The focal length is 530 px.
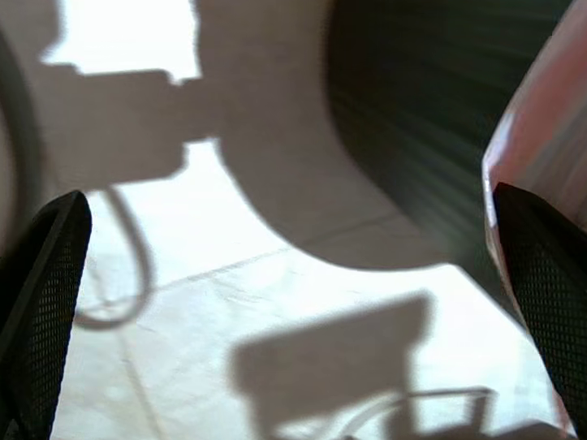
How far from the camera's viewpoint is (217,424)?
38.4 cm

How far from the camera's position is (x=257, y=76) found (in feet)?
0.915

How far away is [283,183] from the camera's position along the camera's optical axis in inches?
12.34

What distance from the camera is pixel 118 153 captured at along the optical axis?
26.7 cm

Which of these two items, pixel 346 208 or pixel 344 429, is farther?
pixel 344 429

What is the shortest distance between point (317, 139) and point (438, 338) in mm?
216

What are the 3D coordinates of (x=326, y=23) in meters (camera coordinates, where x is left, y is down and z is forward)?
(-0.016, -0.102, 0.281)

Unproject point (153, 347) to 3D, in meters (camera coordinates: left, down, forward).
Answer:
(0.091, 0.082, 0.330)

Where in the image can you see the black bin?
[402,87]

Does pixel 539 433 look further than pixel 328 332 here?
Yes

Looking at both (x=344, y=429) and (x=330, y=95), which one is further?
(x=344, y=429)

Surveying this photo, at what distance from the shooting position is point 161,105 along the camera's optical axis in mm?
266

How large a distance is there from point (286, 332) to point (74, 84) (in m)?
0.213

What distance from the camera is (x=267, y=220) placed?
1.052 feet

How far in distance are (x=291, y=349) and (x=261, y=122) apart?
171 mm

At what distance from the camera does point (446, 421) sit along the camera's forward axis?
0.471 metres

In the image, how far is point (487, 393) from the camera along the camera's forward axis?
0.476m

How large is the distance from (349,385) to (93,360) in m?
0.199
